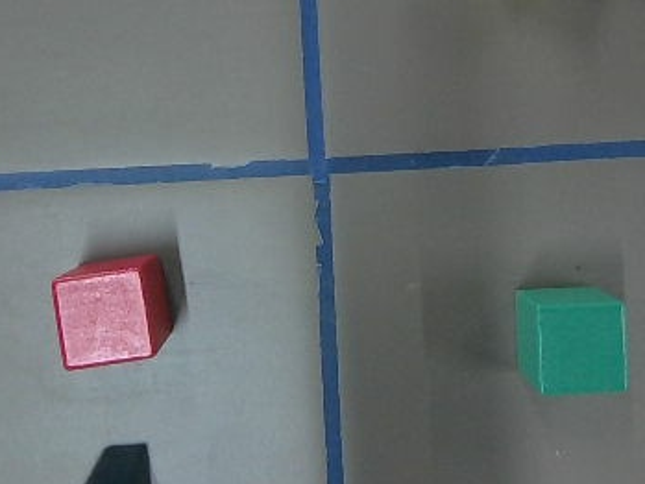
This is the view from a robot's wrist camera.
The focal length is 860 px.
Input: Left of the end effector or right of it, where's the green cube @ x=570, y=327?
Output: Right, judging by the image.
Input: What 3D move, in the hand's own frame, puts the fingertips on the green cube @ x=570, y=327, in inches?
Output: The gripper should go 4.3 inches right, 2.8 inches down and 11.7 inches forward.
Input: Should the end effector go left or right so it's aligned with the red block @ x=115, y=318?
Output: Left!
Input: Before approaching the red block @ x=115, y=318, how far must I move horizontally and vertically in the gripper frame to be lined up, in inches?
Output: To center the red block @ x=115, y=318 on the tool axis, the gripper moves 5.2 inches left and 2.5 inches down.
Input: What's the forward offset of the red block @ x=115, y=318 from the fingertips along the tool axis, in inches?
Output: Around 11.1 inches to go.
